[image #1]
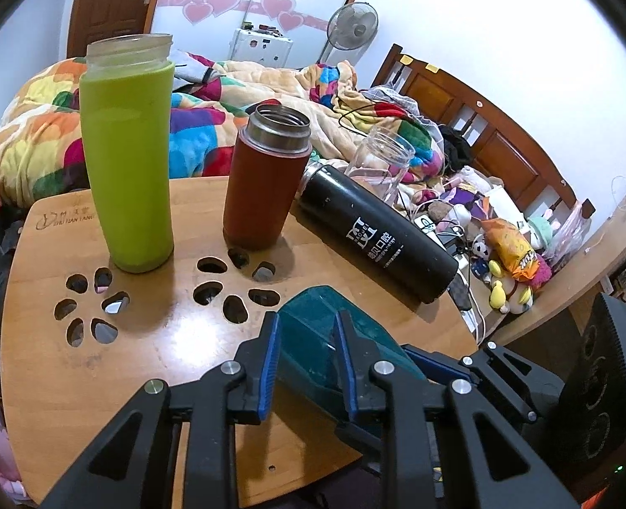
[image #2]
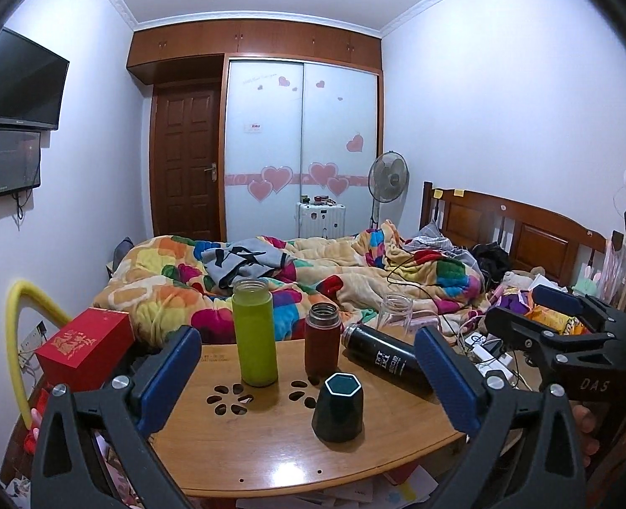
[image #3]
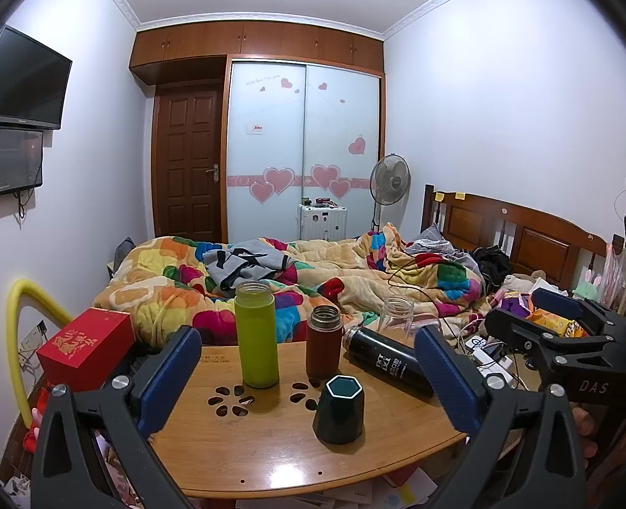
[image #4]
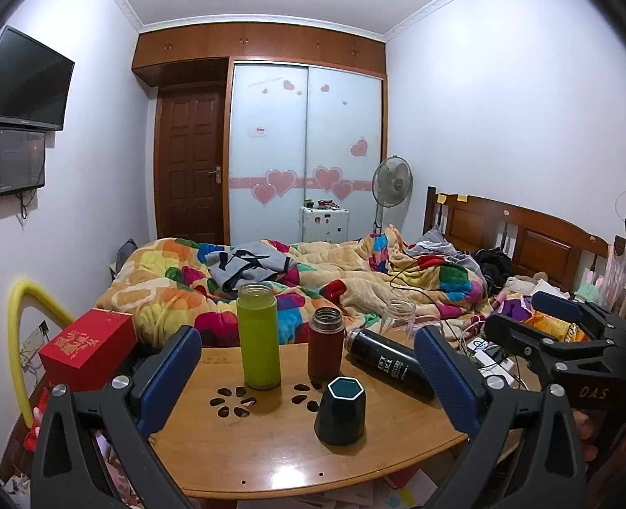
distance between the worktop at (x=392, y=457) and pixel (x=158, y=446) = 33.0 cm
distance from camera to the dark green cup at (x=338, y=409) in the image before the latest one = 27.9 cm
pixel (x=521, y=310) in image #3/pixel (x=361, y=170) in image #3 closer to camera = pixel (x=521, y=310) in image #3
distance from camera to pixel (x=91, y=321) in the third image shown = 47.6 cm
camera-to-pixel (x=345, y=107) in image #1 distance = 78.5 cm
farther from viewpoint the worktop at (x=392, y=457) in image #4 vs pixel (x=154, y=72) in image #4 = pixel (x=154, y=72) in image #4
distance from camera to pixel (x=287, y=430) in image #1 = 15.5 cm
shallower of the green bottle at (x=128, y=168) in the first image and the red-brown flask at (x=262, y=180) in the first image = the green bottle
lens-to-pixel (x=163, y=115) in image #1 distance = 11.7 cm
